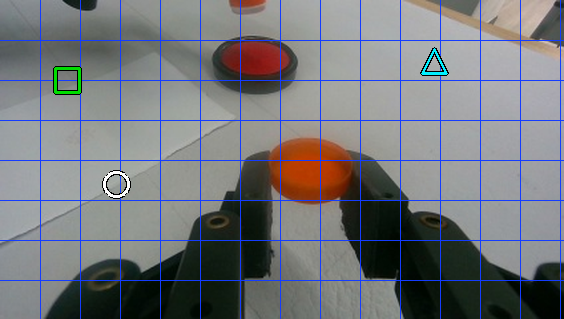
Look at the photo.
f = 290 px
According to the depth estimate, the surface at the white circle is sixteen centimetres from the camera.
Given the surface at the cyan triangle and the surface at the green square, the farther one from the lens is the surface at the cyan triangle.
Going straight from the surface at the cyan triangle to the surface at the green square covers thirty-two centimetres.
